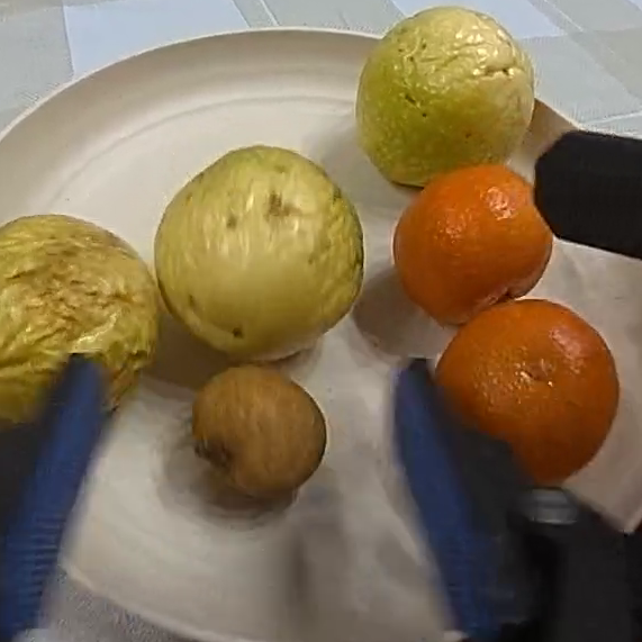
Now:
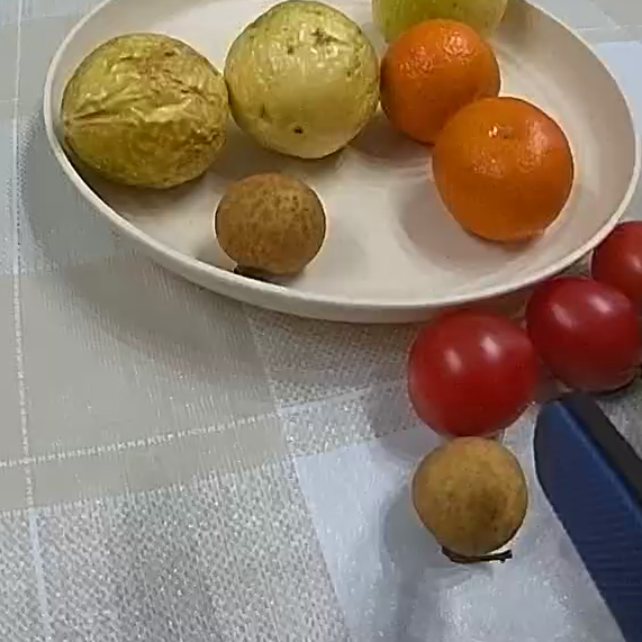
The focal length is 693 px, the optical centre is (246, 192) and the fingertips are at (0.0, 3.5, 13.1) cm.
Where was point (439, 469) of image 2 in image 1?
out of view
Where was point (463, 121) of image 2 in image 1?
[482, 335]
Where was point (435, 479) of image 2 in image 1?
out of view
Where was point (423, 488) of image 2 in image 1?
out of view
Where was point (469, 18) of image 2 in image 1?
[486, 152]
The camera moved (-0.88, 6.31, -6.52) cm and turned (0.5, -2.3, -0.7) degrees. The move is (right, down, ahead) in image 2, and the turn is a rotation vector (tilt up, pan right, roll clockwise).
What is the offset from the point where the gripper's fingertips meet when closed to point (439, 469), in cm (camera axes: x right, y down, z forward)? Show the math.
Same point in image 1: out of view, so can't triangulate
Depth by eye ≈ 15.2 cm
Right of the camera ≈ 4.6 cm
Down from the camera ≈ 6.6 cm
From the fingertips = (right, down, depth) - fingertips = (4.6, 6.6, 15.2) - (0.0, 3.5, 13.1) = (4.6, 3.1, 2.1) cm
Would closing now pinch that exact spot? no
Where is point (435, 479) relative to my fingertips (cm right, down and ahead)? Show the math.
Same point in image 1: out of view, so can't triangulate
Depth by eye ≈ 15.1 cm
Right of the camera ≈ 4.5 cm
Down from the camera ≈ 6.9 cm
From the fingertips = (right, down, depth) - fingertips = (4.5, 6.9, 15.1) - (0.0, 3.5, 13.1) = (4.5, 3.4, 2.0) cm
Would closing now pinch that exact spot? no
